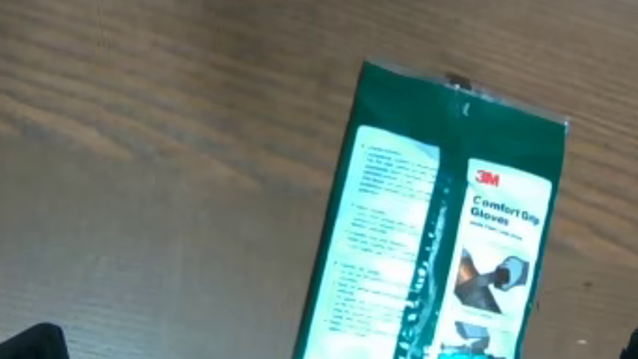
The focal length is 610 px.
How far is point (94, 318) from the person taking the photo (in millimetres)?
332

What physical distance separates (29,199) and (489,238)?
26.0 cm

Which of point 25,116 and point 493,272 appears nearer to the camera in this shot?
point 25,116

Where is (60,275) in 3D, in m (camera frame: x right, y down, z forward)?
(-0.137, 0.051, 0.330)

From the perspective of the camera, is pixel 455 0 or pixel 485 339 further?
pixel 455 0

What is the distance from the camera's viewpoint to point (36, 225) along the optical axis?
1.081 ft

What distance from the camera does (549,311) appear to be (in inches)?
15.04

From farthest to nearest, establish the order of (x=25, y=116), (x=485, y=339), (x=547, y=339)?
1. (x=547, y=339)
2. (x=485, y=339)
3. (x=25, y=116)

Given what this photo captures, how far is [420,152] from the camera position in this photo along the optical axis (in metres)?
0.367

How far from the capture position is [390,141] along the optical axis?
0.366m

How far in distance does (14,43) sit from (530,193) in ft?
1.029

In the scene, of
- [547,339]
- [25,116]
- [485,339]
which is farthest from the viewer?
[547,339]

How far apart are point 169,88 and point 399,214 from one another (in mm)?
151

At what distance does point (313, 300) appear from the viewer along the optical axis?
1.150ft

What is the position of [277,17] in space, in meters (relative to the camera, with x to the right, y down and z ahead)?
(-0.025, -0.098, 0.364)

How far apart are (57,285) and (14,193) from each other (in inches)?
2.12

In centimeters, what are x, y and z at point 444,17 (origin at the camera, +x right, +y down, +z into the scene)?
(8.1, -10.5, 38.6)

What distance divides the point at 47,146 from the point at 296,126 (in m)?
0.138

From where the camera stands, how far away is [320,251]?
356mm

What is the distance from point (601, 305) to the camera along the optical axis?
1.278 ft

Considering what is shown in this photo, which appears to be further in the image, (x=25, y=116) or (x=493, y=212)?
(x=493, y=212)

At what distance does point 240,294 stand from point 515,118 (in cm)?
20.3

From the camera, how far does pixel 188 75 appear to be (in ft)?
1.153
